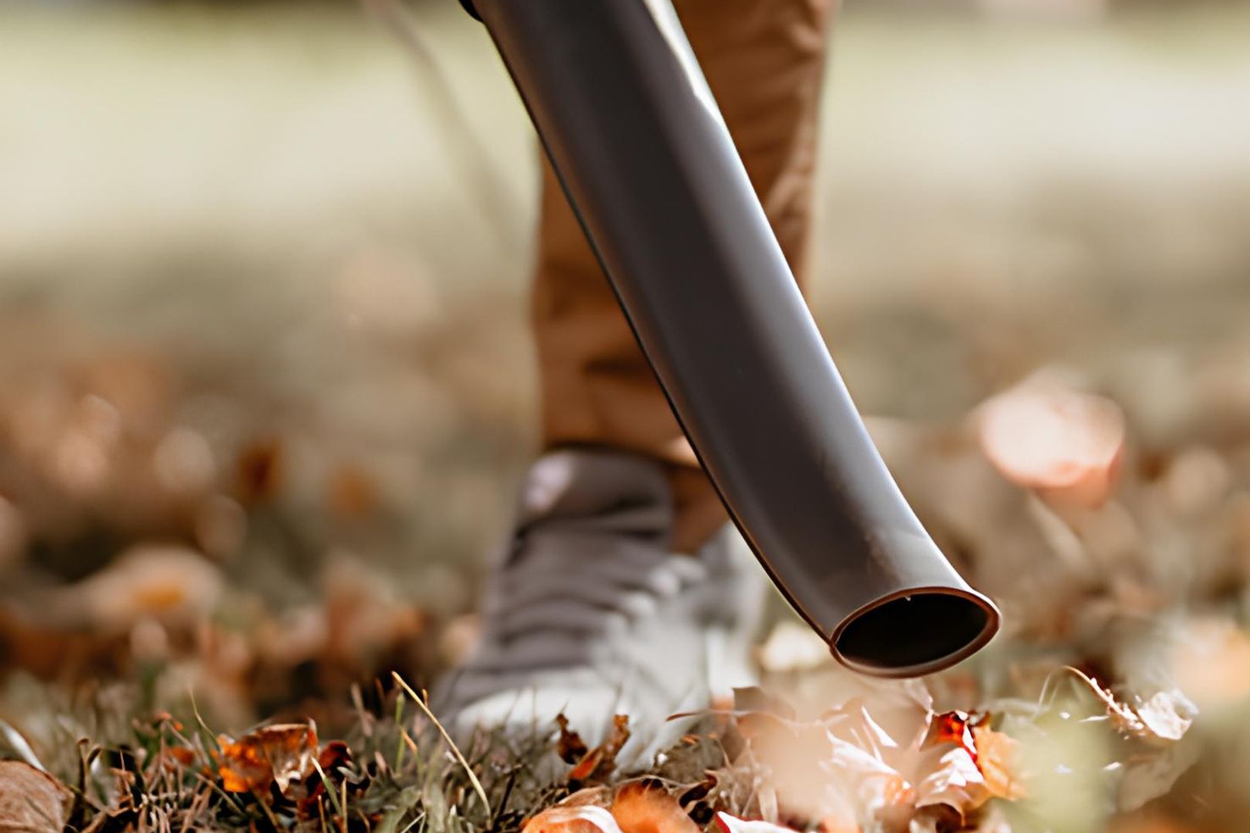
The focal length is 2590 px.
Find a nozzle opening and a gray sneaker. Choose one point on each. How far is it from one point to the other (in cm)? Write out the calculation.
Nozzle opening: at (915, 632), depth: about 94.7 cm
Gray sneaker: at (604, 613), depth: about 128.9 cm
Offset in the image plane: about 14.2 cm
Depth offset = 128.9 - 94.7 = 34.2 cm
Total distance = sqrt(offset in the image plane^2 + depth offset^2) = sqrt(14.2^2 + 34.2^2) = 37.0 cm
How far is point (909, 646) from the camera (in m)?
0.943
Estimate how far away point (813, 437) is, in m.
0.958
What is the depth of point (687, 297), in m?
0.983
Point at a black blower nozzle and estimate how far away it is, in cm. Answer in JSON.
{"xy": [652, 152], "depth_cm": 100.7}
